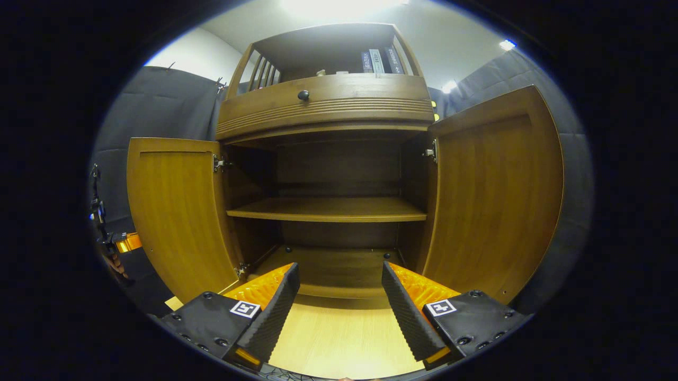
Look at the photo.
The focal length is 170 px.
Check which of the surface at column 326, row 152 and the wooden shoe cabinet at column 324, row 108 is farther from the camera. That's the surface at column 326, row 152.
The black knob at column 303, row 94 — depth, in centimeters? About 31 centimeters.
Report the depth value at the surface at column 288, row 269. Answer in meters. 0.13 meters from the camera.
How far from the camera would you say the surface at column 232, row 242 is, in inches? Estimated at 18 inches.
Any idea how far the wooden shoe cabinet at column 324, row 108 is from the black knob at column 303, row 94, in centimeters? Just about 6 centimeters.
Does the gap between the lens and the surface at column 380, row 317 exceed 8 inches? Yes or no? Yes
